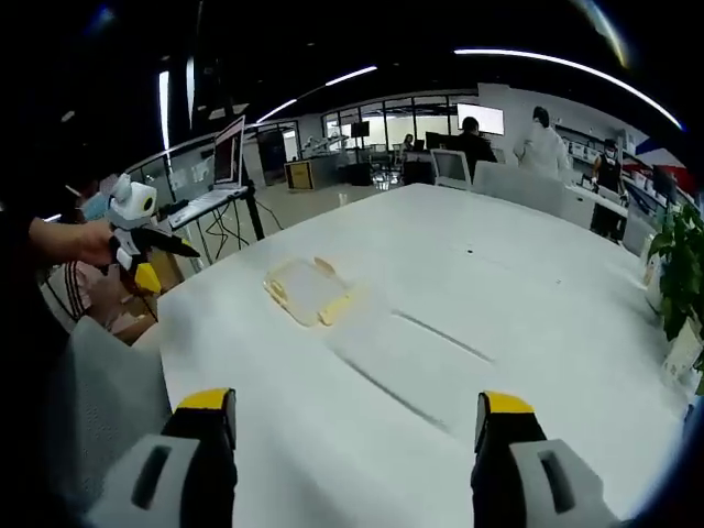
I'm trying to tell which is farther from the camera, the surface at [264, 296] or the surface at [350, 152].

surface at [350, 152]

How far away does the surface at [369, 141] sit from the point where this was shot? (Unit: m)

5.2

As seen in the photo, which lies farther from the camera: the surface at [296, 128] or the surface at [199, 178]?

surface at [296, 128]

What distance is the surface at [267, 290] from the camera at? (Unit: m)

0.4

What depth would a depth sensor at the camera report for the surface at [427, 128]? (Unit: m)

4.4

